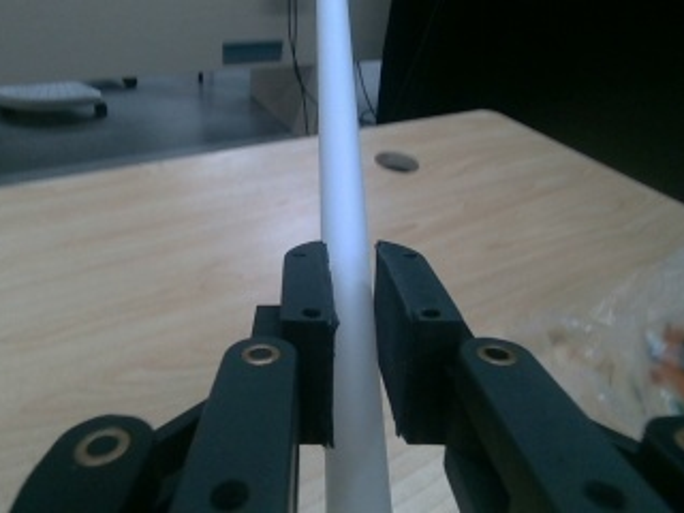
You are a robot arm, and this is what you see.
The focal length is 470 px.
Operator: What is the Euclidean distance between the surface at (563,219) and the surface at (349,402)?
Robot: 441 mm
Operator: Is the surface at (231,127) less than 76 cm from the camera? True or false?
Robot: false
